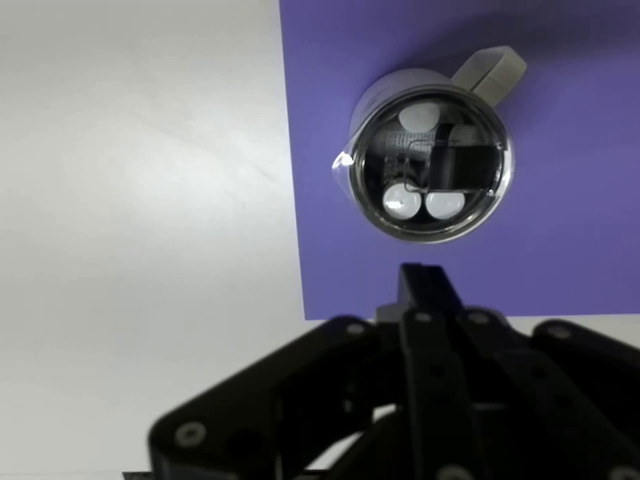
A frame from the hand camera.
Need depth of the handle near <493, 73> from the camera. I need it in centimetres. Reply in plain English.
About 25.7 centimeters from the camera.
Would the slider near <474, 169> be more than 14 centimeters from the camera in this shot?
yes
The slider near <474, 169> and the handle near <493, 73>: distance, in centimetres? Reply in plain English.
Roughly 5.2 centimeters.
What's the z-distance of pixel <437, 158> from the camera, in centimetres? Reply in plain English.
Its depth is about 25.9 centimeters.
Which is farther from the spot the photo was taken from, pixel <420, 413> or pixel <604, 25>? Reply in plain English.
Pixel <604, 25>, it's more distant.
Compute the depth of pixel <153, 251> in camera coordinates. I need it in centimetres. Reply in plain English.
Approximately 40.2 centimeters.
